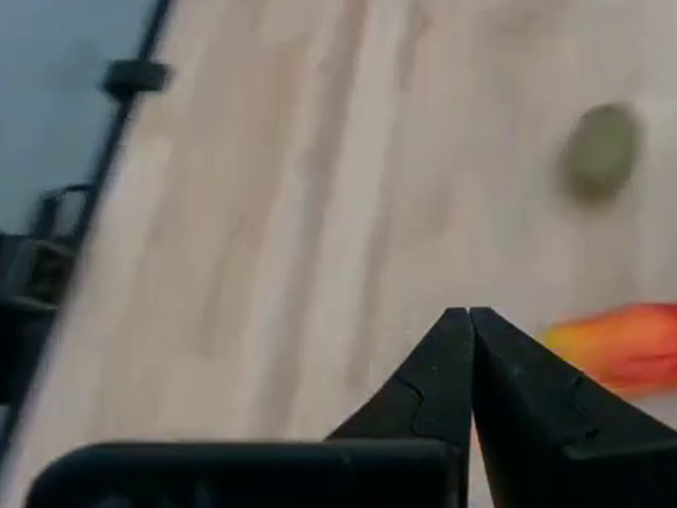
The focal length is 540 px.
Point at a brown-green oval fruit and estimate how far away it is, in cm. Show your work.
Position in the image: (603, 142)
Edge pixels: (564, 151), (637, 151)
Apparent size = 637 - 564 = 73 px
Actual size ≈ 5.0 cm
Depth = focal length · actual size / apparent size = 540 · 5.0 / 73 = 37.0 cm
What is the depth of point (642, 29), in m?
0.470
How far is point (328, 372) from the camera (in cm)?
38.3
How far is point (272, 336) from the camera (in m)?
0.394
